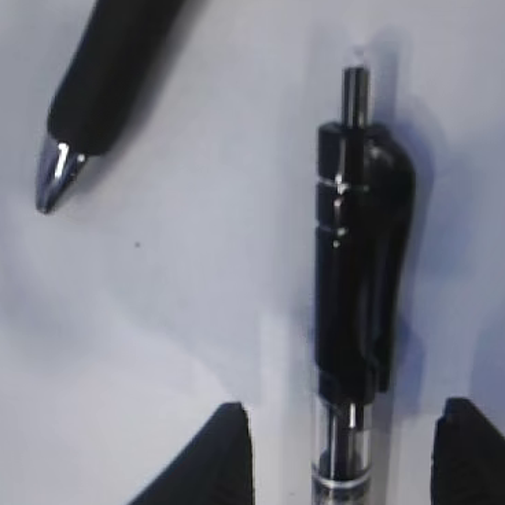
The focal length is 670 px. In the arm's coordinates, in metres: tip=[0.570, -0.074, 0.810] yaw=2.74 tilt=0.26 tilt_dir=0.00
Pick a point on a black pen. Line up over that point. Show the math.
Black pen: pixel (349, 361)
Where the gripper would land: (339, 416)
Error right in the picture ≈ 0.001 m
Error up in the picture ≈ 0.012 m
Picture right, in the arm's axes = (cos(yaw), sin(yaw)) = (cos(2.74), sin(2.74)) = (-0.920, 0.391)
Picture up, in the arm's axes = (-sin(yaw), cos(yaw)) = (-0.391, -0.920)
Move = error right × picture right + error up × picture up = 0.001 × (-0.920, 0.391) + 0.012 × (-0.391, -0.920) = (-0.006, -0.011) m
Goal = tip + move = (0.570, -0.074) + (-0.006, -0.011) = (0.564, -0.085) m
Length of the move = √((-0.006)² + (-0.011)²) = 0.013 m
Lined up already (within 0.02 m)? 0.013 < 0.02, so yes
